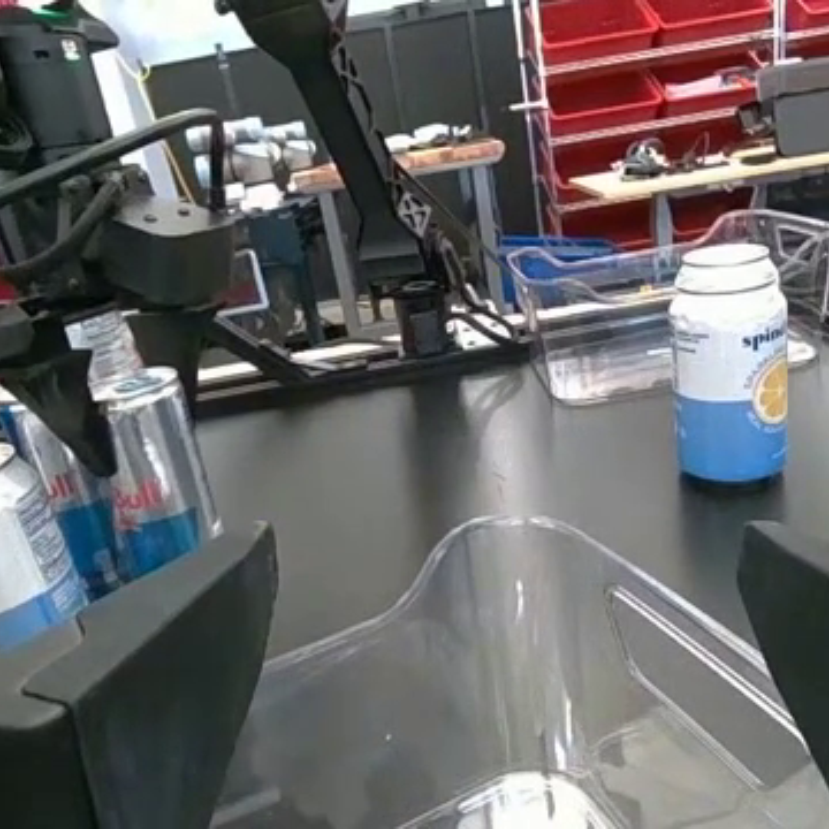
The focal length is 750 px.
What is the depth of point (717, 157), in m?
2.67
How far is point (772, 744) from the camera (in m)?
0.28
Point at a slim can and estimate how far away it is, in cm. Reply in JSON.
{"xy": [157, 484], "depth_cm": 39.1}
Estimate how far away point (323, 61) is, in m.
0.57
